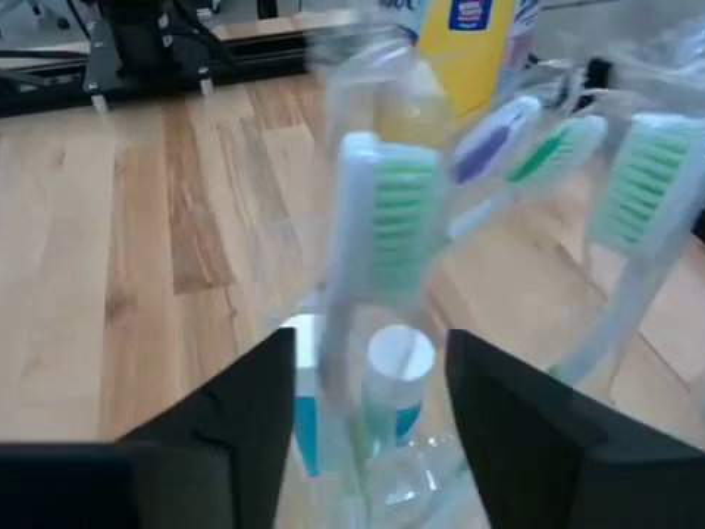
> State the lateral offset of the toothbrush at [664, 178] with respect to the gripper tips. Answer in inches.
right 2.0 in
